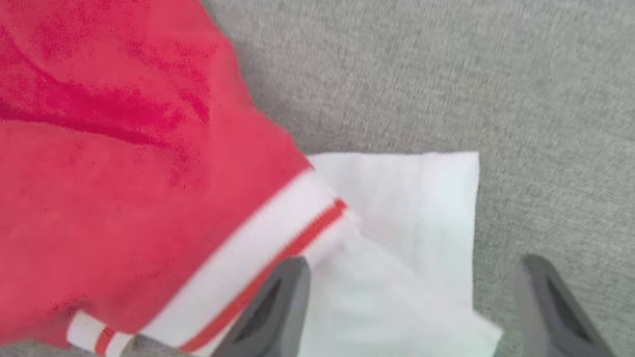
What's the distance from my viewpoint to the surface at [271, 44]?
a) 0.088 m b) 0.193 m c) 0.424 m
b
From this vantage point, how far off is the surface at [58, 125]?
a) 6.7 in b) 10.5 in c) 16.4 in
a
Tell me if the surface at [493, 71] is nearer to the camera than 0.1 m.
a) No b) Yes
a
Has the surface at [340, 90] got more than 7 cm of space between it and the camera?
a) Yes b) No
a
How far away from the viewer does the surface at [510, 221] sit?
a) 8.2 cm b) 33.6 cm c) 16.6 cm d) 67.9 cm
c
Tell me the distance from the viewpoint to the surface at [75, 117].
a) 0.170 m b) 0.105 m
a
